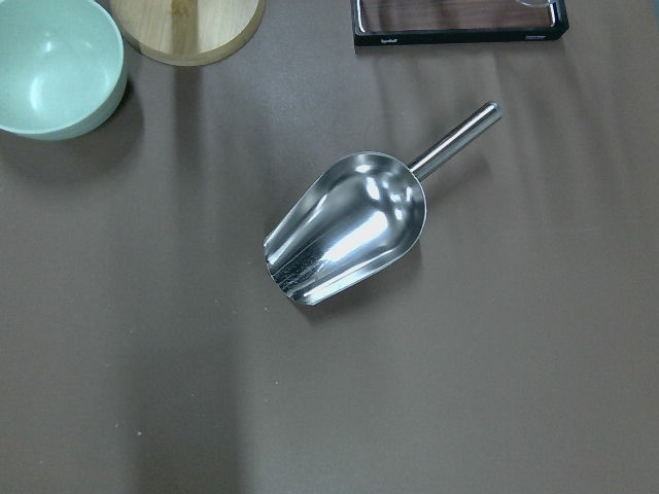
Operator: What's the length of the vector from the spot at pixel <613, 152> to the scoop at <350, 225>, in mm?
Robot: Approximately 272 mm.
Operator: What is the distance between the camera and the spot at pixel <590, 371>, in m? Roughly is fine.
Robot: Approximately 0.42 m.
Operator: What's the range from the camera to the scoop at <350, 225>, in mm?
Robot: Approximately 415 mm.
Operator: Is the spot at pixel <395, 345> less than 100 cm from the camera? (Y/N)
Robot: Y.
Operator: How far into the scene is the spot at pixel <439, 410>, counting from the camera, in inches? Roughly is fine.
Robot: Approximately 16 in.
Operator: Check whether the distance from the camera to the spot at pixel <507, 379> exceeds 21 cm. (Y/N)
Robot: Y.
